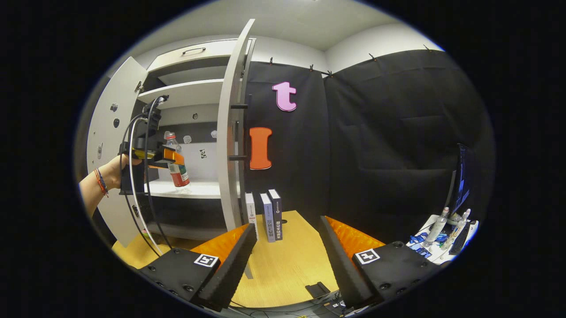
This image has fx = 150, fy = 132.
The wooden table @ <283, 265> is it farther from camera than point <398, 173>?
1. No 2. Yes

1

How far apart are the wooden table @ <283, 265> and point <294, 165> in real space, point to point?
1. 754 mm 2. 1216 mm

1

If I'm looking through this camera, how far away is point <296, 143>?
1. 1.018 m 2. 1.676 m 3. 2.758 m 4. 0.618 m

1

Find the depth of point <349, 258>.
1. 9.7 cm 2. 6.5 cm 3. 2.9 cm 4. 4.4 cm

2

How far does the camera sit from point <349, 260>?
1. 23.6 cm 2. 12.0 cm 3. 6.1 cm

3

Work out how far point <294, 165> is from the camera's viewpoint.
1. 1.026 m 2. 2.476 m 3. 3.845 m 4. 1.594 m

1

